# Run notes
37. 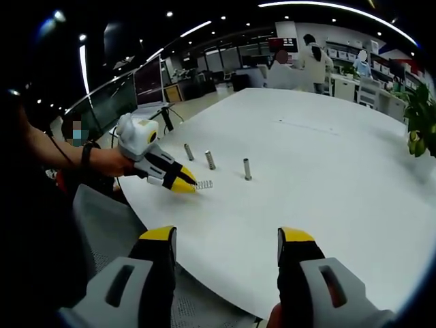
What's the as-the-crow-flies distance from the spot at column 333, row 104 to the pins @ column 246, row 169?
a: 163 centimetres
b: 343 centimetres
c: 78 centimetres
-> c: 78 centimetres
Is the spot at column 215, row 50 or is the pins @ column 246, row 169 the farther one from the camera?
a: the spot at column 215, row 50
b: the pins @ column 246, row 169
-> a: the spot at column 215, row 50
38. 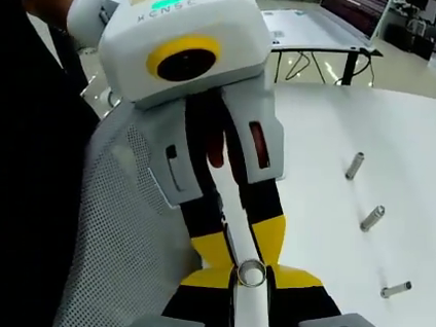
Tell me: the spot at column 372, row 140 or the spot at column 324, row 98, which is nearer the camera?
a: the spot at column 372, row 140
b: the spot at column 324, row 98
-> a: the spot at column 372, row 140
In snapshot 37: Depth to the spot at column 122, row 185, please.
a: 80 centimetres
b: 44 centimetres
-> b: 44 centimetres
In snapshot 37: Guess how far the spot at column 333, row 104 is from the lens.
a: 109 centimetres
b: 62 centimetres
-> b: 62 centimetres
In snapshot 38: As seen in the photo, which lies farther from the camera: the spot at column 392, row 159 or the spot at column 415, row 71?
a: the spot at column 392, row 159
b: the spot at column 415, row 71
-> b: the spot at column 415, row 71
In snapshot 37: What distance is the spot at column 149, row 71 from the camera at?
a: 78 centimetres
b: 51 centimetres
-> b: 51 centimetres
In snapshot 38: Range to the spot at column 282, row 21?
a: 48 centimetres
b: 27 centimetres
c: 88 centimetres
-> a: 48 centimetres
